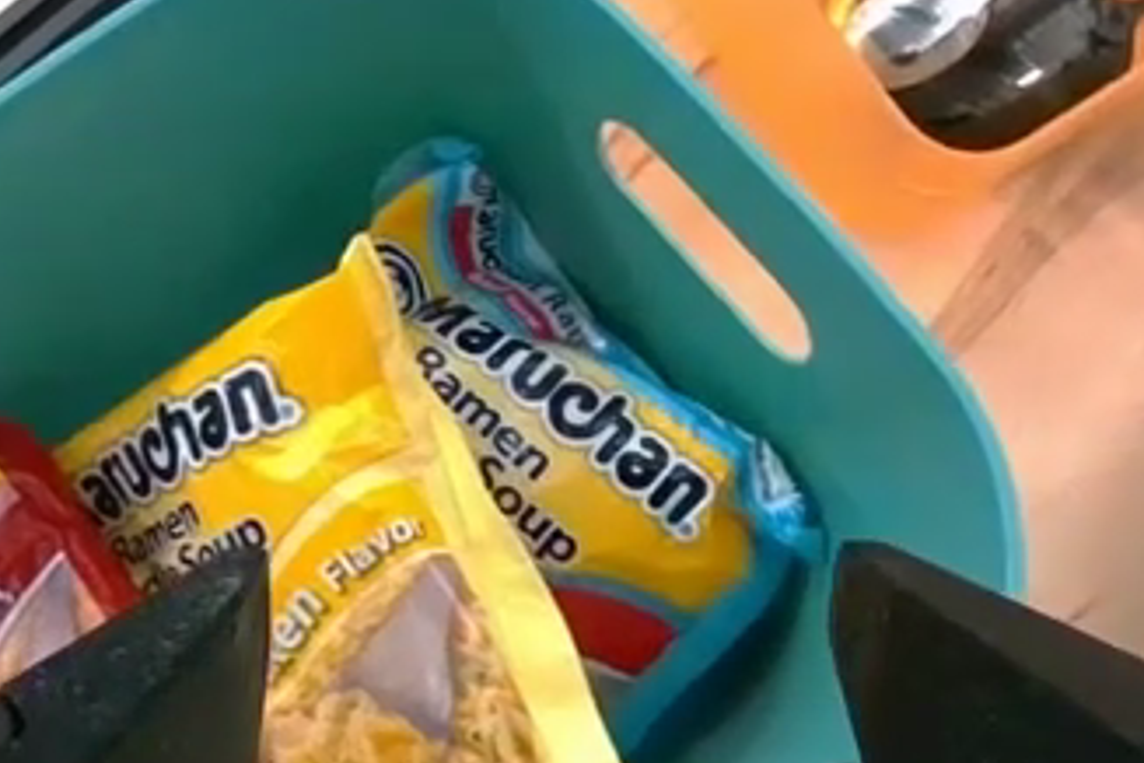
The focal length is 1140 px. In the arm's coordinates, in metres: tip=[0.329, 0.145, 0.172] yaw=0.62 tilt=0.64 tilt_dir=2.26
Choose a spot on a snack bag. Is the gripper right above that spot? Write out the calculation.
Snack bag: pixel (288, 449)
Going straight down, the gripper lands at: (536, 655)
Gap right in the picture ≈ -0.046 m
Gap up in the picture ≈ 0.038 m
Picture right, in the arm's axes = (cos(yaw), sin(yaw)) = (cos(0.62), sin(0.62)) = (0.814, 0.581)
Picture up, in the arm's axes = (-sin(yaw), cos(yaw)) = (-0.581, 0.814)
Move = gap right × picture right + gap up × picture up = -0.046 × (0.814, 0.581) + 0.038 × (-0.581, 0.814) = (-0.060, 0.004) m
Goal = tip + move = (0.329, 0.145) + (-0.060, 0.004) = (0.269, 0.149) m
Length of the move = √((-0.060)² + 0.004²) = 0.060 m
Lined up (within 0.02 m)? 0.060 ≥ 0.02, so no
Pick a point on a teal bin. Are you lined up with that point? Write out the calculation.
Teal bin: pixel (141, 190)
Going straight down, the gripper lands at: (536, 655)
Gap right in the picture ≈ -0.080 m
Gap up in the picture ≈ 0.095 m
Picture right, in the arm's axes = (cos(yaw), sin(yaw)) = (cos(0.62), sin(0.62)) = (0.814, 0.581)
Picture up, in the arm's axes = (-sin(yaw), cos(yaw)) = (-0.581, 0.814)
Move = gap right × picture right + gap up × picture up = -0.080 × (0.814, 0.581) + 0.095 × (-0.581, 0.814) = (-0.120, 0.031) m
Goal = tip + move = (0.329, 0.145) + (-0.120, 0.031) = (0.209, 0.176) m
Length of the move = √((-0.120)² + 0.031²) = 0.124 m
Lined up (within 0.02 m)? 0.124 ≥ 0.02, so no
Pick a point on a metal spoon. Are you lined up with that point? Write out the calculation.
Metal spoon: pixel (918, 26)
Going straight down, the gripper lands at: (536, 655)
Gap right in the picture ≈ 0.112 m
Gap up in the picture ≈ 0.174 m
Picture right, in the arm's axes = (cos(yaw), sin(yaw)) = (cos(0.62), sin(0.62)) = (0.814, 0.581)
Picture up, in the arm's axes = (-sin(yaw), cos(yaw)) = (-0.581, 0.814)
Move = gap right × picture right + gap up × picture up = 0.112 × (0.814, 0.581) + 0.174 × (-0.581, 0.814) = (-0.010, 0.207) m
Goal = tip + move = (0.329, 0.145) + (-0.010, 0.207) = (0.319, 0.352) m
Length of the move = √((-0.010)² + 0.207²) = 0.207 m
Lined up (within 0.02 m)? 0.207 ≥ 0.02, so no
